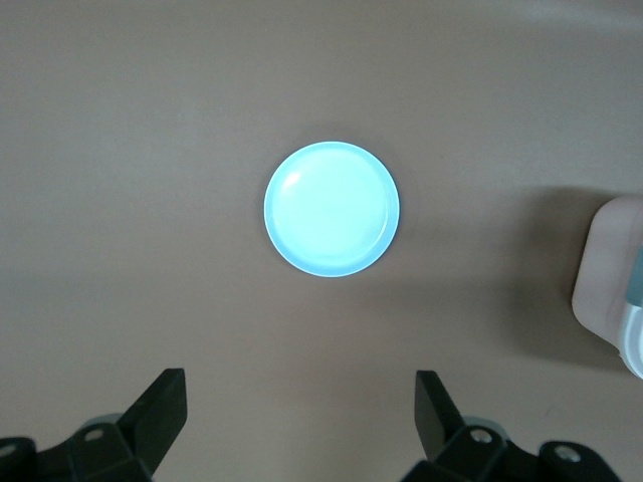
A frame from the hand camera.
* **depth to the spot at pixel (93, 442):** 10 centimetres
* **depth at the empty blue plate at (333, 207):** 54 centimetres
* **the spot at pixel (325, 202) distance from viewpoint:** 54 centimetres
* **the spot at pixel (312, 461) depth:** 60 centimetres
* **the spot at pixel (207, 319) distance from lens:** 57 centimetres
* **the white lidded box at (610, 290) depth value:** 47 centimetres
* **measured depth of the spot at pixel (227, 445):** 60 centimetres
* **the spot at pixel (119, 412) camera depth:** 59 centimetres
